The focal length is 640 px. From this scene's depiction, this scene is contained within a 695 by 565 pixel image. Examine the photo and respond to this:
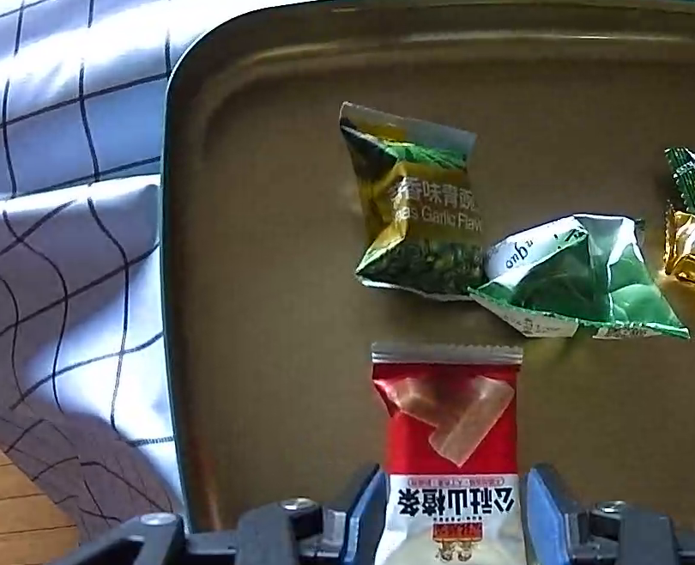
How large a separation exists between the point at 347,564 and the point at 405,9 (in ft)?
0.682

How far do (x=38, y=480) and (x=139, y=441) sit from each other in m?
0.339

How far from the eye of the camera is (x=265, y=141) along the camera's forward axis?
0.241 m

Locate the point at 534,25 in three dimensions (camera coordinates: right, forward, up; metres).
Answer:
(0.074, 0.244, 0.108)

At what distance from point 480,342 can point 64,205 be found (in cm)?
17.2

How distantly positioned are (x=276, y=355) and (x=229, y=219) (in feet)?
0.175

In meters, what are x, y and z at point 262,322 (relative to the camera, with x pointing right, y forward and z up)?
(-0.030, 0.221, -0.013)

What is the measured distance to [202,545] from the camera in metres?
0.094

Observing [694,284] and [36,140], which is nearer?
[694,284]

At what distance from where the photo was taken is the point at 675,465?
0.654ft

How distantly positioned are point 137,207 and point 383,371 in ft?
0.385

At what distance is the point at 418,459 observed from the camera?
18.8cm

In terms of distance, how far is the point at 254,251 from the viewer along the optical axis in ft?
0.750

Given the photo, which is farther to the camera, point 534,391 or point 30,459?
point 30,459

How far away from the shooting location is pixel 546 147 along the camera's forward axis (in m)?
0.240

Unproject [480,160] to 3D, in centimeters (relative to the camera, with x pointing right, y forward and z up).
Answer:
(5.0, 23.9, 4.7)

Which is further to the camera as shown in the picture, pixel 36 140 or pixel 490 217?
pixel 36 140

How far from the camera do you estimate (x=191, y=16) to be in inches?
10.54

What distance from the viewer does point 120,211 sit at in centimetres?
24.2

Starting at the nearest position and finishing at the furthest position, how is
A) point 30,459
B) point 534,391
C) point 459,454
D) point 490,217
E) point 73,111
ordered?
point 459,454 < point 534,391 < point 490,217 < point 73,111 < point 30,459

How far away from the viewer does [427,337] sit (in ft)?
0.714

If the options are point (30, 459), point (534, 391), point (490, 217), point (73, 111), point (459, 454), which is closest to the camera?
point (459, 454)

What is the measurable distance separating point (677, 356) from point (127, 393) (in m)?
0.201
